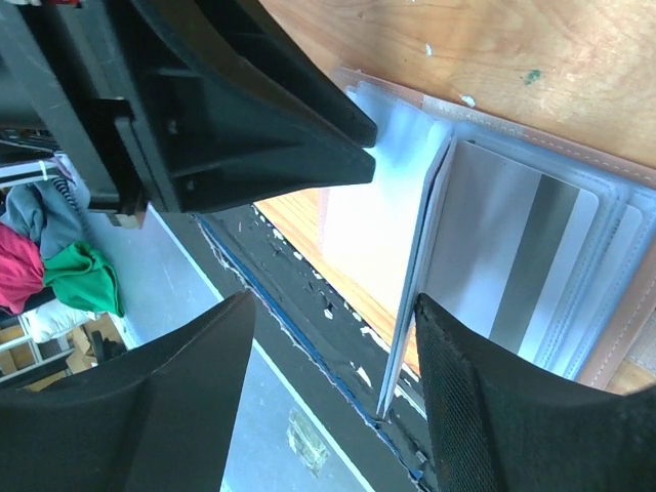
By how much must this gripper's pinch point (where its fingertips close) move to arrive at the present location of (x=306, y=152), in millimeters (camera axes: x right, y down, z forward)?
(-9, -54, 18)

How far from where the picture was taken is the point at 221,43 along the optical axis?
0.428 ft

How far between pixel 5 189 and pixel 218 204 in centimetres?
85.5

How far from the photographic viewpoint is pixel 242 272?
0.35 metres

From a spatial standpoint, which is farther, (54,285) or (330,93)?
(54,285)

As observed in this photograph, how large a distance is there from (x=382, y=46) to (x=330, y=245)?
0.348 ft

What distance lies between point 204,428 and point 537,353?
0.12m

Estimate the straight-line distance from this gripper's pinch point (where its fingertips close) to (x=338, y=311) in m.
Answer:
0.13

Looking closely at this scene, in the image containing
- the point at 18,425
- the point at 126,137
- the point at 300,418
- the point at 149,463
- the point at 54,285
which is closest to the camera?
the point at 18,425

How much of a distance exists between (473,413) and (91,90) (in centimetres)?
12.9

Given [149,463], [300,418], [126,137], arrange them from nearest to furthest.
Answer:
[149,463] < [126,137] < [300,418]

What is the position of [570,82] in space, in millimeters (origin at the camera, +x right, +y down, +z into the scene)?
(76, -51, 133)

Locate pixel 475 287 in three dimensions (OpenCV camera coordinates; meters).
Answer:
(0.057, 0.016, 0.169)

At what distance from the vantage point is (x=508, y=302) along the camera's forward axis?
0.518 ft

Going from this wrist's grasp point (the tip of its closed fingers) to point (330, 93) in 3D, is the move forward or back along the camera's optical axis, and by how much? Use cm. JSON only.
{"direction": "forward", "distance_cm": 2.3}

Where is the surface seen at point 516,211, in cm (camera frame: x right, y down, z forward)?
(6.4, -1.2, 14.6)

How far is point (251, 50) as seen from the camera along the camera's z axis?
156 millimetres

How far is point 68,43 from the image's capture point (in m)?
0.12

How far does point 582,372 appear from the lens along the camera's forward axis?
15.5 cm

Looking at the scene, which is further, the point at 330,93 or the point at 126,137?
the point at 330,93

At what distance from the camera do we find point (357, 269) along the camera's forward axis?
9.07 inches

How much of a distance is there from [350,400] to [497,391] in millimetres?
234

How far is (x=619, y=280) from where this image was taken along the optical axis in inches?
5.09

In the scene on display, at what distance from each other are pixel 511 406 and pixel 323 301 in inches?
9.01

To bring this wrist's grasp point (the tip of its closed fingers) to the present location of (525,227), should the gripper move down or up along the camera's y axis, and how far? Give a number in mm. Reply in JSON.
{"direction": "up", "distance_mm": 25}

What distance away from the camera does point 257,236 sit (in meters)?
0.32

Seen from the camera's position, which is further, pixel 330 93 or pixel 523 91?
pixel 330 93
